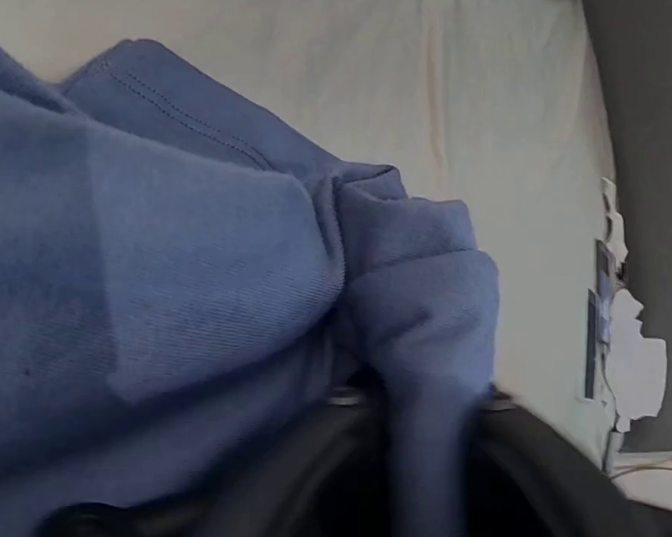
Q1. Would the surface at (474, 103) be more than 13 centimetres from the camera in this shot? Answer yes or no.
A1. yes

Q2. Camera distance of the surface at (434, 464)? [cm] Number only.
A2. 8.6

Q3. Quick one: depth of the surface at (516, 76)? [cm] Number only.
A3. 36.9

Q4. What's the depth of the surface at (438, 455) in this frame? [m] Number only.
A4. 0.086

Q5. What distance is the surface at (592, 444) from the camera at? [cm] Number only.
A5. 46.7

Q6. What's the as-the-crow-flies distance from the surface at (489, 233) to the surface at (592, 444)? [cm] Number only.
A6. 38.1

